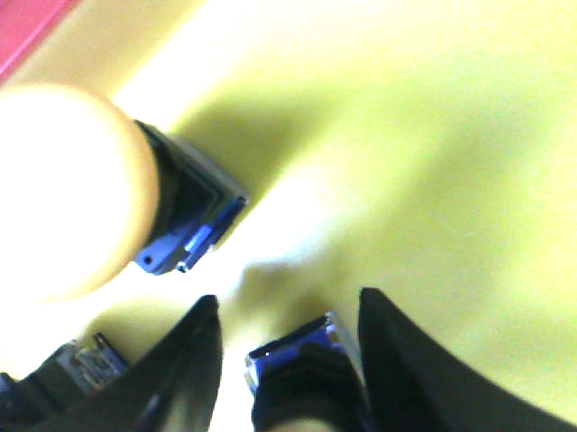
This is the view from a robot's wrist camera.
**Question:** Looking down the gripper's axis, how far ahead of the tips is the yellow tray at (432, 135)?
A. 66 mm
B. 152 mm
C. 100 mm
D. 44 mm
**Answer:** D.

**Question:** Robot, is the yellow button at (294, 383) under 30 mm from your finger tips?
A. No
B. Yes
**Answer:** B.

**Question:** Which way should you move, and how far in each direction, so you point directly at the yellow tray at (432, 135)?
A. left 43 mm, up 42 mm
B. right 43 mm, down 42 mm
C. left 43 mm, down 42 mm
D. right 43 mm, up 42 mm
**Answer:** D.

